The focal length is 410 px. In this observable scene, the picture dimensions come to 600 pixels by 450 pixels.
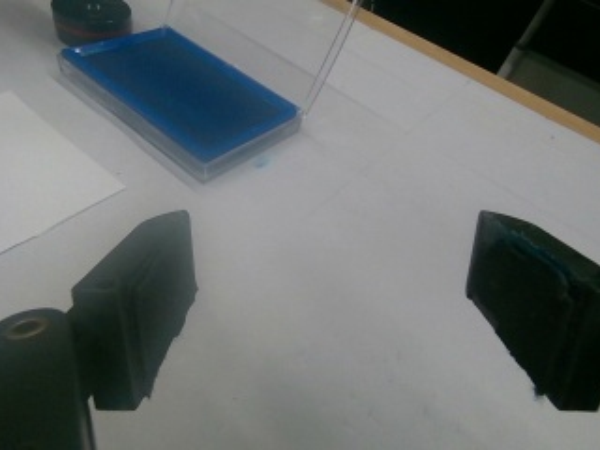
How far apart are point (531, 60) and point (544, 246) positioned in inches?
65.43

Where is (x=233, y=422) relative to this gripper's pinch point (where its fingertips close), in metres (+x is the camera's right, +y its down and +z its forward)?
(-0.032, 0.064, 0.033)

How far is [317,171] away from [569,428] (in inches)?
6.96

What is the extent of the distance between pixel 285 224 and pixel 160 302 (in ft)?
0.459

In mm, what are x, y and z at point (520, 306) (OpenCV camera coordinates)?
(44, 16, 81)

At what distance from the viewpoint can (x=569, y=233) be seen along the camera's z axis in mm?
264

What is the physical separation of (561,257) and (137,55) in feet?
0.913

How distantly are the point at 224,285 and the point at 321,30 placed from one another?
17.6 cm

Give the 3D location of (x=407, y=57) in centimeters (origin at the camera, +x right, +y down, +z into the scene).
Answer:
(10.7, -16.6, 40.2)

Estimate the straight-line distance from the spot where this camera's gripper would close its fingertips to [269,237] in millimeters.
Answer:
99

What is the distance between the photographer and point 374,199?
24.5cm

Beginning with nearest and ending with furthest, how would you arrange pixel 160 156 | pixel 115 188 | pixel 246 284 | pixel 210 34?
pixel 246 284
pixel 115 188
pixel 160 156
pixel 210 34

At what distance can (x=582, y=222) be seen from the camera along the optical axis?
0.275 metres

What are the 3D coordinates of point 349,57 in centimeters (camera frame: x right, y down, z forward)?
(4.6, -15.4, 37.4)

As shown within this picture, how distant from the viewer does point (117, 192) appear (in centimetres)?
20.6

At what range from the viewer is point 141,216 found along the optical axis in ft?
0.655

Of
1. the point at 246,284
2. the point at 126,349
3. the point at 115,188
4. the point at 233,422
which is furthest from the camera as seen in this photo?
the point at 115,188

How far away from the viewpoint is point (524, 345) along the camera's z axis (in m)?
0.080

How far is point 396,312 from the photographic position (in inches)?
7.60

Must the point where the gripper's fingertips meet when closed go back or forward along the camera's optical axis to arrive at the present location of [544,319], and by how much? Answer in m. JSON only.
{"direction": "back", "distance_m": 0.038}

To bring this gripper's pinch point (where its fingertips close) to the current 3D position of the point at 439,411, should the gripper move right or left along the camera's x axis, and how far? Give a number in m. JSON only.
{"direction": "right", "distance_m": 0.048}

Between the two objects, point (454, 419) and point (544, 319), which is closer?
point (544, 319)

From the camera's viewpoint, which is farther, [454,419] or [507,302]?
[454,419]

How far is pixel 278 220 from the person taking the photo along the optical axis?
0.714 ft

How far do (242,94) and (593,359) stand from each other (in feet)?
0.787

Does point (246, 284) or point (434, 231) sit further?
point (434, 231)

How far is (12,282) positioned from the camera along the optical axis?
0.163m
